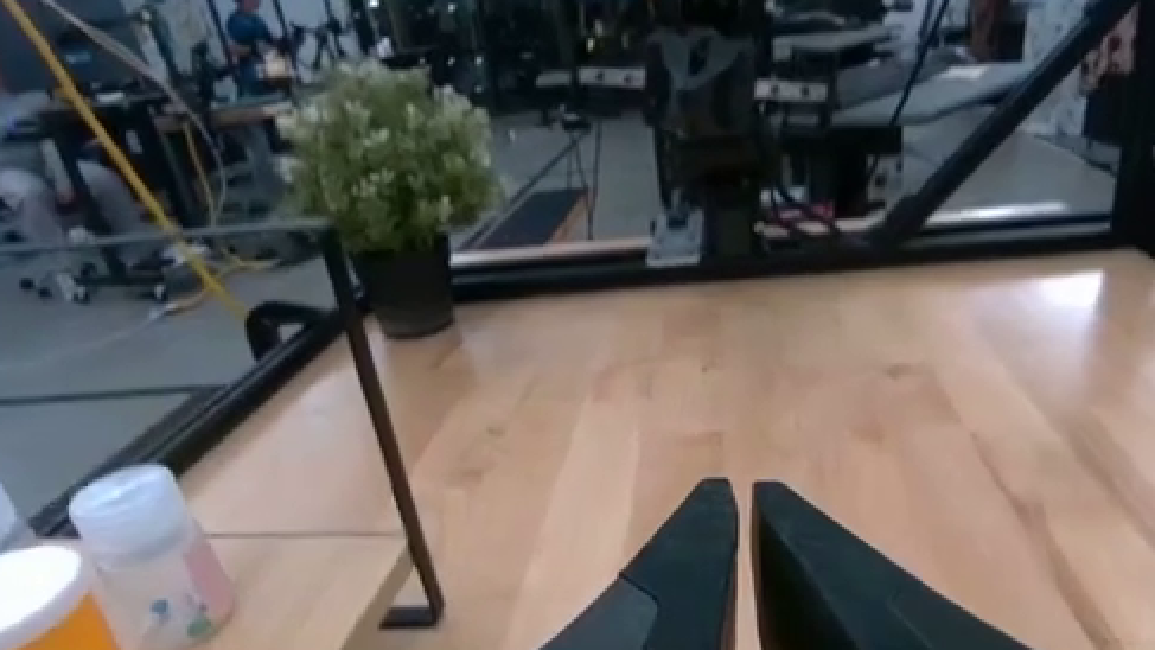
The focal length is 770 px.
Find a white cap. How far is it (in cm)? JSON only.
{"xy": [126, 511], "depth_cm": 25.5}
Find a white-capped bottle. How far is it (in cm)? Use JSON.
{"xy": [169, 591], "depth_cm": 26.8}
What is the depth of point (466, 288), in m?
0.745
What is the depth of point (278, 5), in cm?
408.6
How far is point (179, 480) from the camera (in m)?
0.487
